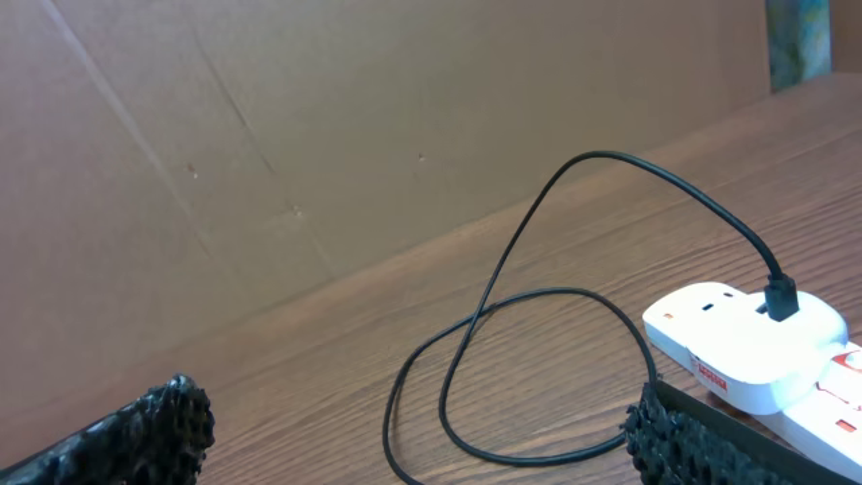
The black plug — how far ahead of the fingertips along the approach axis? 12 centimetres
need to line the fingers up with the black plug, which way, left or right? right
